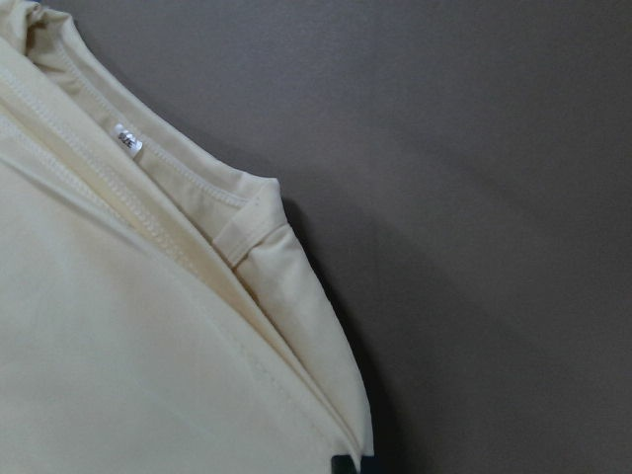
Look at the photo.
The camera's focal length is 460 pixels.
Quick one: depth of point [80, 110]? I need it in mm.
225 mm.
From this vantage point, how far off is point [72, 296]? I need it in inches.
8.6 in.
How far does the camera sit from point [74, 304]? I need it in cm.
21.8 cm.
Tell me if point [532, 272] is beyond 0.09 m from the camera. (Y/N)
Y.
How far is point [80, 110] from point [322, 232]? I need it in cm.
13.6 cm.
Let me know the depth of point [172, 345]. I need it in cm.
19.7 cm.
